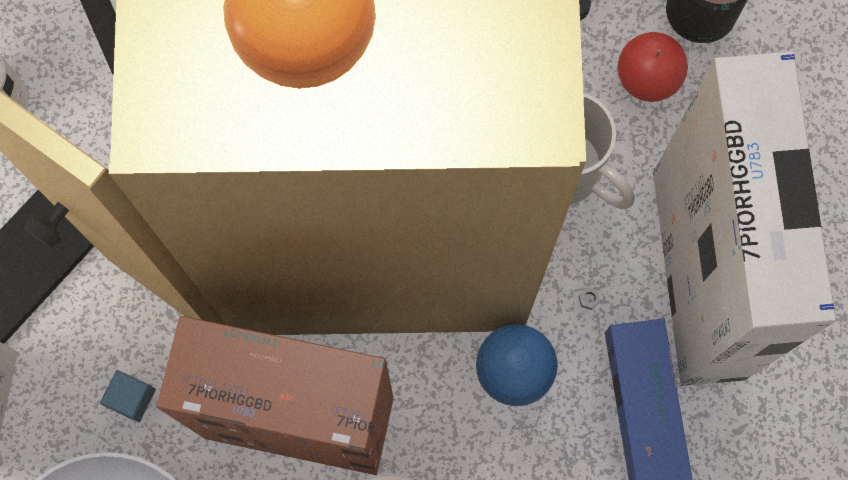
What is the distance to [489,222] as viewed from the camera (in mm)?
838

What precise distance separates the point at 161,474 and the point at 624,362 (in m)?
0.382

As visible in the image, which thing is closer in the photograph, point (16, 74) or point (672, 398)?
point (672, 398)

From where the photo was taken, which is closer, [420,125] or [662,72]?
[420,125]

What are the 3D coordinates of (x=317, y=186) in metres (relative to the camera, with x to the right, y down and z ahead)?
(-0.057, -0.029, 0.757)

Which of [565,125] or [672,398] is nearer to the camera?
[565,125]

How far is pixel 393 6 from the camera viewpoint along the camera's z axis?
0.749 meters

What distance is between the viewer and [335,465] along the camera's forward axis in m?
1.158

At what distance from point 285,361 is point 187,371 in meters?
0.068

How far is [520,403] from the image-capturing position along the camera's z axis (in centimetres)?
114.6

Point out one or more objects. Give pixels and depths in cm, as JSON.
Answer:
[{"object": "cube", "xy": [127, 396], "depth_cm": 115.8}, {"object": "box", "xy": [278, 394], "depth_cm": 97.0}]

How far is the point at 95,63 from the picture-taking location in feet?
4.131

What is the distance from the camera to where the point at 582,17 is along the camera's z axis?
1262mm

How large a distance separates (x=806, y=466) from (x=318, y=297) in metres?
0.438

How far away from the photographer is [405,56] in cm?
74.3

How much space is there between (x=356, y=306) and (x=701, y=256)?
0.263 metres

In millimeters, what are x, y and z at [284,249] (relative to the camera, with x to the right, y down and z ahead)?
(-88, 6, 897)

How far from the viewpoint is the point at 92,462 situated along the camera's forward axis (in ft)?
3.715
